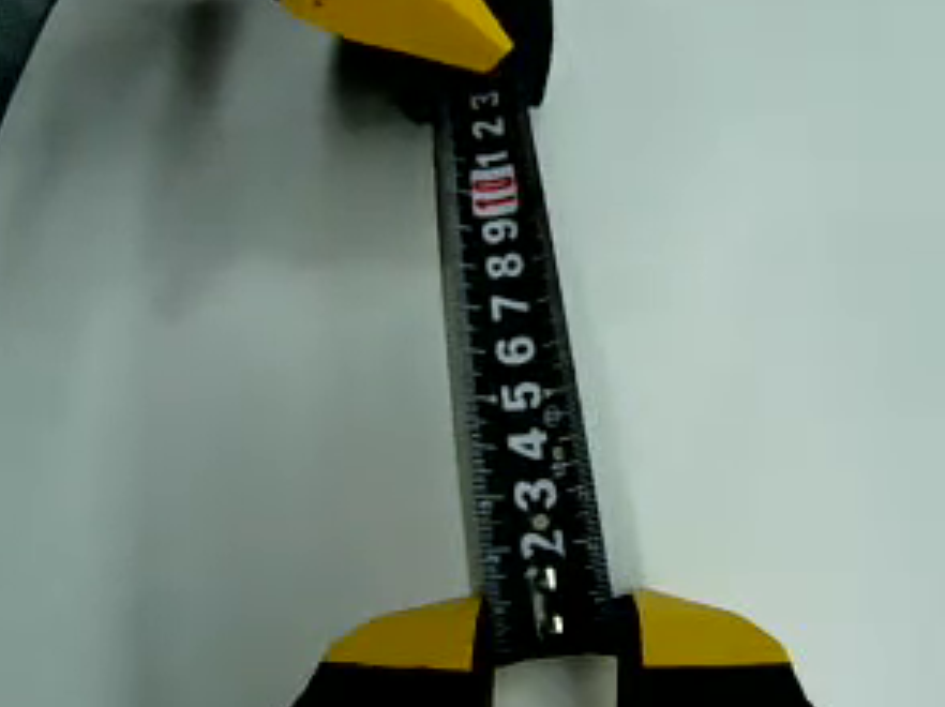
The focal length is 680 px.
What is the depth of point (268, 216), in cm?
17.7
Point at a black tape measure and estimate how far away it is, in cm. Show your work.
Position in the image: (531, 502)
Edge pixels: (451, 381), (569, 362)
Apparent size = sqrt((569 - 451)^2 + (381 - 362)^2) = 120 px
True size ≈ 2.2 cm
Distance from the camera = focal length * true size / apparent size = 680 * 2.2 / 120 = 12.5 cm
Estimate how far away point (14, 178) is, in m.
0.195
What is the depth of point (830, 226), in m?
0.164
